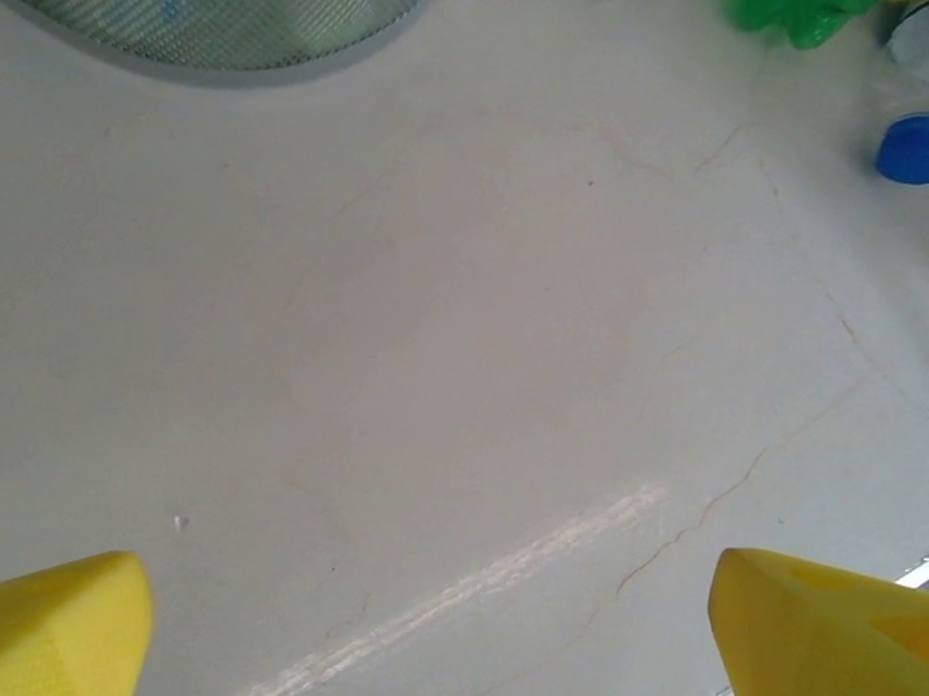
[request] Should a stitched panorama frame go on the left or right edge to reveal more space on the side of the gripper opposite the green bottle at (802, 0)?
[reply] left
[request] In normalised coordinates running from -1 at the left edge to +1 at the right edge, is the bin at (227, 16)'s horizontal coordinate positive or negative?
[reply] negative
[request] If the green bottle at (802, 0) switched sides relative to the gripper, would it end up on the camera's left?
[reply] yes
